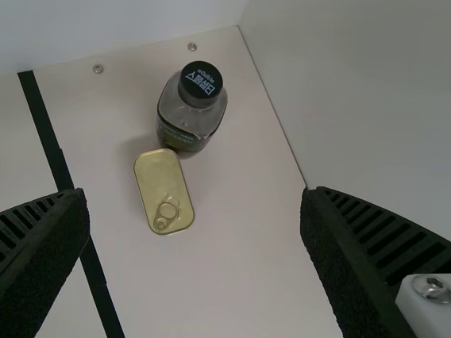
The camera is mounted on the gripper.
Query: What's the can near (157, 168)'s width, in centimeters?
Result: 5.3 cm
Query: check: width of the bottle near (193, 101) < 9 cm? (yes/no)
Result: yes
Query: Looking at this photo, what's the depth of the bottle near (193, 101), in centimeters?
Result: 27.9 cm
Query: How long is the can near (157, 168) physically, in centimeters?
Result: 9.8 cm
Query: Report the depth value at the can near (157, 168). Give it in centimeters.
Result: 36.8 cm
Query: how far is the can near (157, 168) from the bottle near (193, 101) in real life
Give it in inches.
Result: 4.6 in
